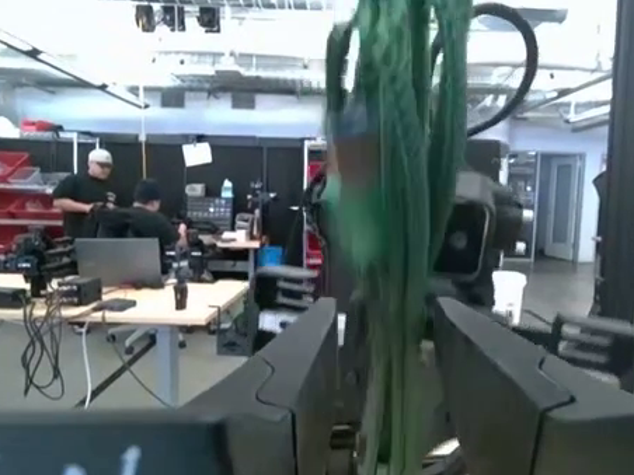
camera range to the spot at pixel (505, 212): 21.1cm
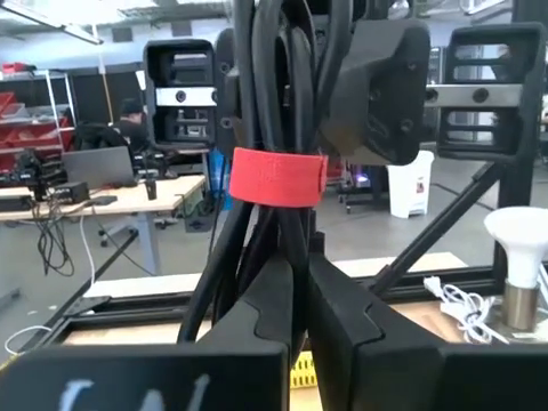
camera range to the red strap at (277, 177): 9.1cm
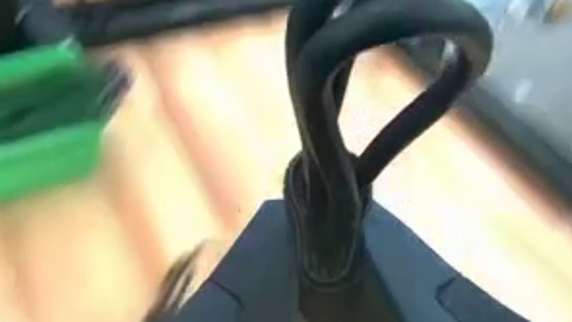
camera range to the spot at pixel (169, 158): 51.0cm
